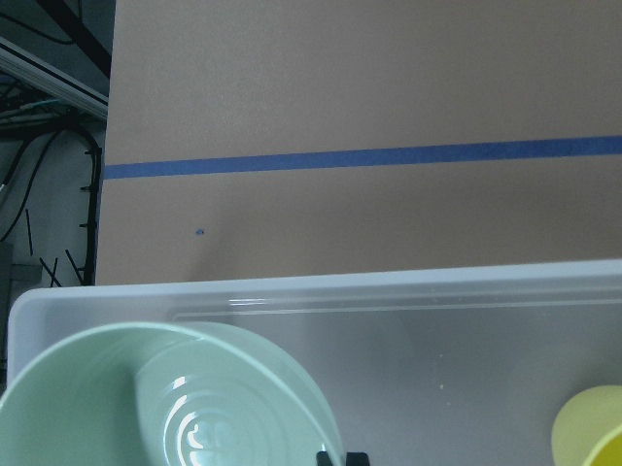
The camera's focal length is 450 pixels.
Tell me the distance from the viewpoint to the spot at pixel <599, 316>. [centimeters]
22.3 cm.

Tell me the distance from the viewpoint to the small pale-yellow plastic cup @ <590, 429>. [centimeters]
18.8 cm.

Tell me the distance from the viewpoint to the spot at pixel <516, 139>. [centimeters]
24.8 cm.

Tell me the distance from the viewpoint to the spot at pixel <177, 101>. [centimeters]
30.7 cm.

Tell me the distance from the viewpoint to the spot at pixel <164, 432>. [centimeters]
20.5 cm.

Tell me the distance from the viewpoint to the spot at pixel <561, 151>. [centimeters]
24.1 cm.

